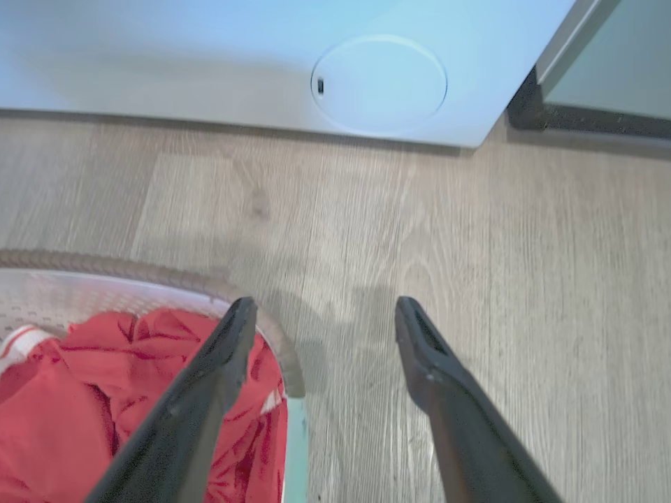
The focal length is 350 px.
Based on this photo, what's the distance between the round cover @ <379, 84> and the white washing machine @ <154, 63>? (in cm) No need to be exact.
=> The white washing machine @ <154, 63> lies at a distance from the round cover @ <379, 84> of about 19 cm.
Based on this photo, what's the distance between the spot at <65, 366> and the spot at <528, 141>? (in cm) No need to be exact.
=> The spot at <528, 141> lies at a distance from the spot at <65, 366> of about 50 cm.
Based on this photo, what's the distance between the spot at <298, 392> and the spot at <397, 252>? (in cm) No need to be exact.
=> The spot at <397, 252> lies at a distance from the spot at <298, 392> of about 21 cm.
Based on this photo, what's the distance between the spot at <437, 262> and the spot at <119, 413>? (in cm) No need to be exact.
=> The spot at <119, 413> lies at a distance from the spot at <437, 262> of about 30 cm.
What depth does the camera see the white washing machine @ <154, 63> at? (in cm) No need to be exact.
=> The white washing machine @ <154, 63> sits 27 cm from the camera.
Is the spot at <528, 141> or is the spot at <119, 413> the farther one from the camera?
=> Of the spot at <528, 141> and the spot at <119, 413>, the one with the larger depth is the spot at <528, 141>.
